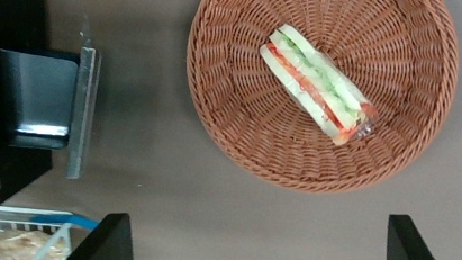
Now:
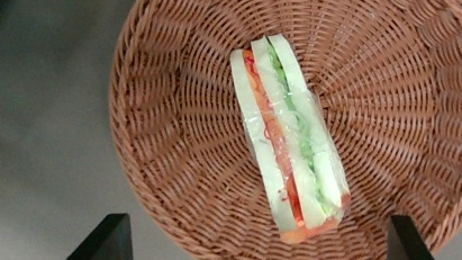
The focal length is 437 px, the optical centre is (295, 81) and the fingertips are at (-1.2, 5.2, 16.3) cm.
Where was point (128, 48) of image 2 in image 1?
[196, 73]
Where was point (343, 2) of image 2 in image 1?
out of view
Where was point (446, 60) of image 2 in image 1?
out of view
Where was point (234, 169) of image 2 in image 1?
[293, 124]
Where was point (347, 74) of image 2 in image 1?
[339, 30]
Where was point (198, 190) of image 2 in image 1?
[276, 147]
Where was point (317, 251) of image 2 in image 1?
[370, 154]
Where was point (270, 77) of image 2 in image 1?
[289, 53]
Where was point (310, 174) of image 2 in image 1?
[336, 99]
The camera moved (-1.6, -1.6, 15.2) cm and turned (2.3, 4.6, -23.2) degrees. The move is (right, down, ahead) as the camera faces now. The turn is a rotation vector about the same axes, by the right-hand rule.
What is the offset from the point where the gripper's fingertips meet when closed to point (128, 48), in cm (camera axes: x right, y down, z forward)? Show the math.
Match in image 1: (196, 73)
Lens distortion: small
Without the rotation = (196, 73) rotated by (-2.3, -4.6, 23.2) degrees = (167, 44)
Parallax in x = 167 - 128 = 39 px
Pixels from centre = 167 - 295 = -128 px
Depth = (focal length × move right - pixels from centre × move ahead) / parallax = (437 × (-1.6) - (-128) × 15.2) / 39 = (-699.2 - (-1945.6)) / 39 = 1246.4 / 39 = 32.0 cm
Right of the camera = (x - centre x) × depth / focal length = (128 - 295) × 32.0 / 437 = -12.2 cm
Down from the camera = (y - centre y) × depth / focal length = (48 - 81) × 32.0 / 437 = -2.4 cm
From the fingertips = (right, down, depth) - fingertips = (-12.2, -2.4, 32.0) - (-1.2, 5.2, 16.3) = (-11.0, -7.6, 15.7) cm
Between the fingers? no
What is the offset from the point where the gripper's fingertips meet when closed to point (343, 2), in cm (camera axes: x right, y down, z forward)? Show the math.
Match in image 1: out of view, so can't triangulate
Depth ≈ 34.2 cm
Right of the camera = (x - centre x) × depth / focal length = (343 - 295) × 34.2 / 437 = 3.8 cm
Down from the camera = (y - centre y) × depth / focal length = (2 - 81) × 34.2 / 437 = -6.2 cm
From the fingertips = (right, down, depth) - fingertips = (3.8, -6.2, 34.2) - (-1.2, 5.2, 16.3) = (5.0, -11.4, 17.9) cm
Between the fingers? no
